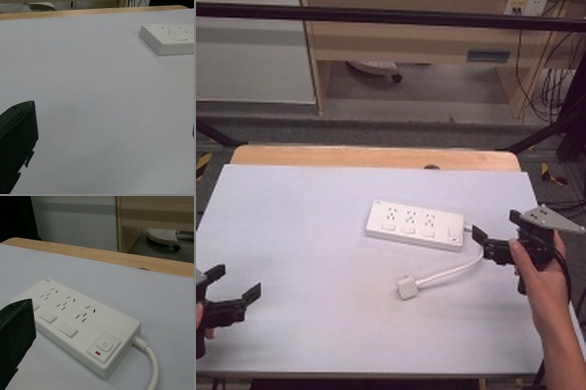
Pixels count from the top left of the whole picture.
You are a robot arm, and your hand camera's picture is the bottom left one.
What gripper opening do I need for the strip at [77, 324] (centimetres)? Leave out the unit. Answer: 8.7
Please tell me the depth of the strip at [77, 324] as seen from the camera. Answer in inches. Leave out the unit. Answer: 9.9
